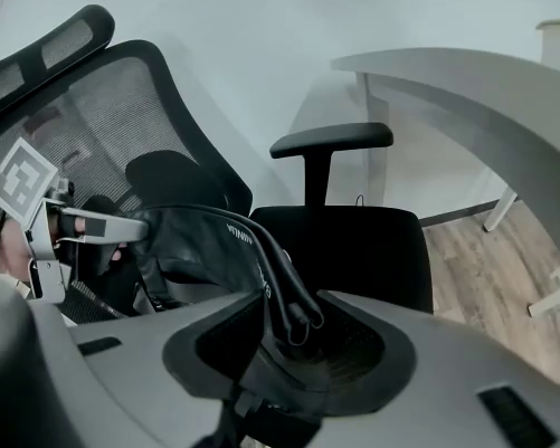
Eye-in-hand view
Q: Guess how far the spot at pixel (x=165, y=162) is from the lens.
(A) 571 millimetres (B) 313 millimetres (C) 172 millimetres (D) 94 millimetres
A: B
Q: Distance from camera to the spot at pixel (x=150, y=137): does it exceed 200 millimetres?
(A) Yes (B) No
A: A
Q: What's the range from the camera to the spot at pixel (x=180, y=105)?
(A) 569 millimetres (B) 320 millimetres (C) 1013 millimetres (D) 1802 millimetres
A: B
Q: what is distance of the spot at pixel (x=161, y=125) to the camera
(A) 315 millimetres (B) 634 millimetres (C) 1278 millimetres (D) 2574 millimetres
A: A
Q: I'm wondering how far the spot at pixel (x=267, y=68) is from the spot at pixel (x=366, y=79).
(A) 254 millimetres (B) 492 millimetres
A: A
